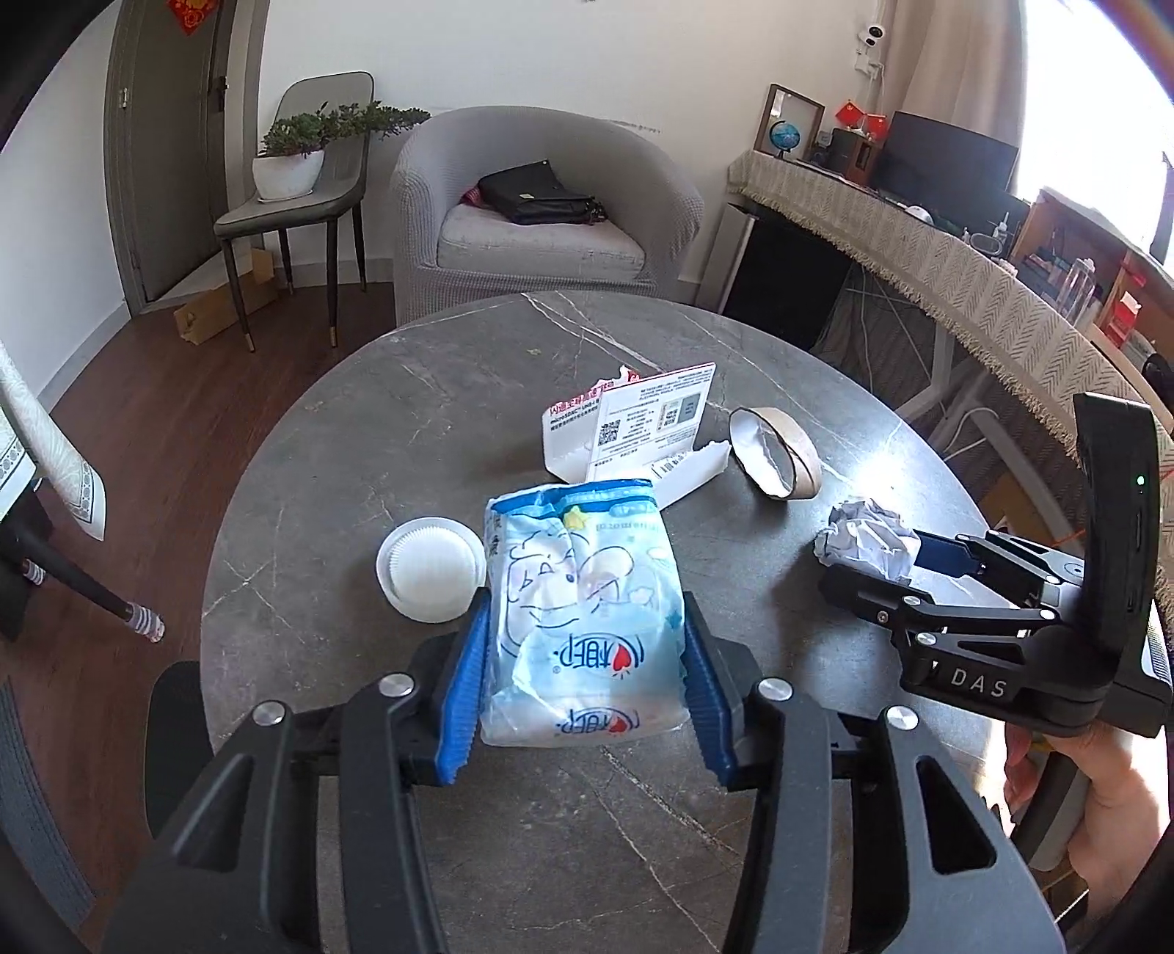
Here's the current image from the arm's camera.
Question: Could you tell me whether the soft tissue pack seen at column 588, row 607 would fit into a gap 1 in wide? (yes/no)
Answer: No

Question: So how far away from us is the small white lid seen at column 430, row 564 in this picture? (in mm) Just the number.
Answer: 148

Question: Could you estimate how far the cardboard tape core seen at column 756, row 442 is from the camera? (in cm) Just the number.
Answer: 24.3

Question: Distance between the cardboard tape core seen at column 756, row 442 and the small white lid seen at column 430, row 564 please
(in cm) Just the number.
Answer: 18.6

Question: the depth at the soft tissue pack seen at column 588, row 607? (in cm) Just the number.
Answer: 10.8

